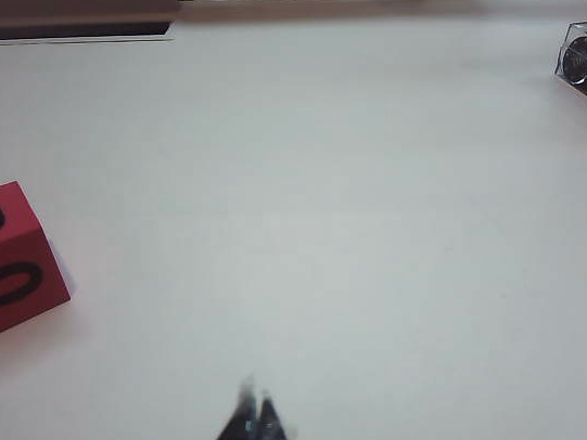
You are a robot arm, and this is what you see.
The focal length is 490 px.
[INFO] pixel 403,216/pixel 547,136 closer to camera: pixel 403,216
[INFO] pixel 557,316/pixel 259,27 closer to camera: pixel 557,316
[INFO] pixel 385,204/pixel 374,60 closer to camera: pixel 385,204
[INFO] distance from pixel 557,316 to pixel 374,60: 34.2 cm
